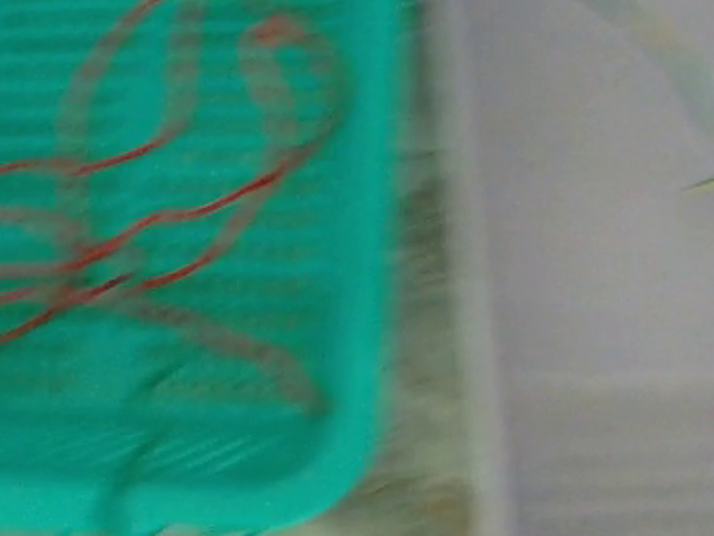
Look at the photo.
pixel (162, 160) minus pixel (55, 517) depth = 146 mm.
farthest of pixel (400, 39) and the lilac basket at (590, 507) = The lilac basket at (590, 507).
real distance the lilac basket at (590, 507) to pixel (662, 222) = 121 mm.
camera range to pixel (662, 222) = 311 mm.
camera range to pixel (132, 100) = 366 mm.
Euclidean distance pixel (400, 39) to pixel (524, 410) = 148 mm.
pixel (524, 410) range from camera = 294 mm.
